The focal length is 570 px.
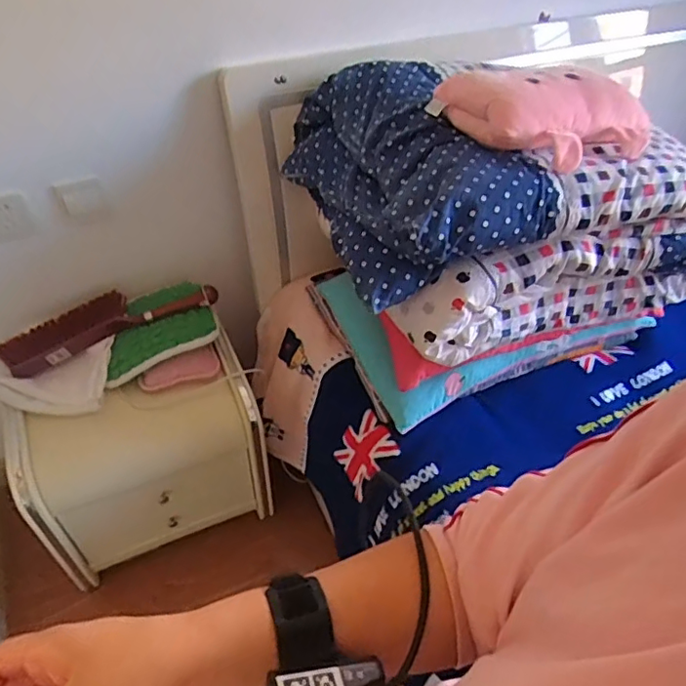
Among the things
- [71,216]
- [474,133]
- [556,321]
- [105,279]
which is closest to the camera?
[474,133]

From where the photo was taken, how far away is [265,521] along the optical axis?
1.46 metres

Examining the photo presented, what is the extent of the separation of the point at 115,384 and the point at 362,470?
20.96 inches

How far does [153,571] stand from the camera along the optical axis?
54.84 inches

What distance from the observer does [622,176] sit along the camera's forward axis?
83.7 centimetres

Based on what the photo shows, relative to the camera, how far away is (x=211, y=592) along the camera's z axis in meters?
1.43

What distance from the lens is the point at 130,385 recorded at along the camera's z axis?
1.17 m

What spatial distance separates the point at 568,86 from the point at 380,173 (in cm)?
30.4

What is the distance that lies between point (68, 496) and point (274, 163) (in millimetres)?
795

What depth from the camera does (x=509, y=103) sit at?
30.91 inches

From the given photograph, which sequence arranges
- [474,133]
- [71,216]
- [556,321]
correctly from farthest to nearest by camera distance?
[71,216], [556,321], [474,133]

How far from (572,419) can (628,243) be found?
35.7 cm

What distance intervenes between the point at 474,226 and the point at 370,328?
35.3cm

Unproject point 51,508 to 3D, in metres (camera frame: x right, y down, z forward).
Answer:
(-0.585, 0.333, 1.140)

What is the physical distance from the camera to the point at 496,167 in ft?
2.68

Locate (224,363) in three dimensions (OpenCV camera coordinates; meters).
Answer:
(-0.257, 0.045, 1.236)

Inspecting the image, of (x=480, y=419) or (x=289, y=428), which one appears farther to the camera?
(x=289, y=428)

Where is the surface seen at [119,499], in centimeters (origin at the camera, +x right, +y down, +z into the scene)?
(-48.2, 33.7, 122.5)

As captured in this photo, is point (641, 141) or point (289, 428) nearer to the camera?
point (641, 141)

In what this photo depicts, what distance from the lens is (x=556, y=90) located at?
83.5cm

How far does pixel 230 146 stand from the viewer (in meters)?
1.16

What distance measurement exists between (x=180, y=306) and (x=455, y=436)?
0.63m

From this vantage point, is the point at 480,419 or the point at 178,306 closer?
the point at 480,419
